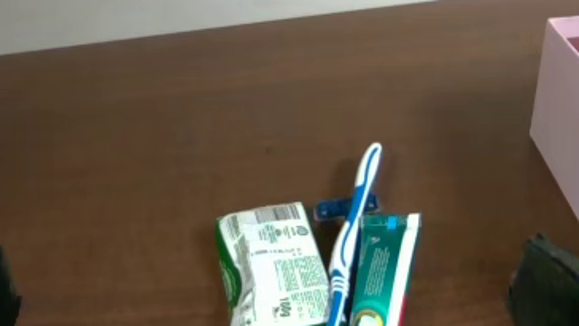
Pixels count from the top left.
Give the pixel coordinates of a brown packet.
no brown packet in view
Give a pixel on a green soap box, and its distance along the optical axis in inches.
(274, 275), 10.5 inches
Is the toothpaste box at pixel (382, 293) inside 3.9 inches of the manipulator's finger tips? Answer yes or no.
no
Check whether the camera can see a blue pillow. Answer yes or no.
no
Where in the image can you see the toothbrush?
(353, 221)
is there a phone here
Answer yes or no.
no
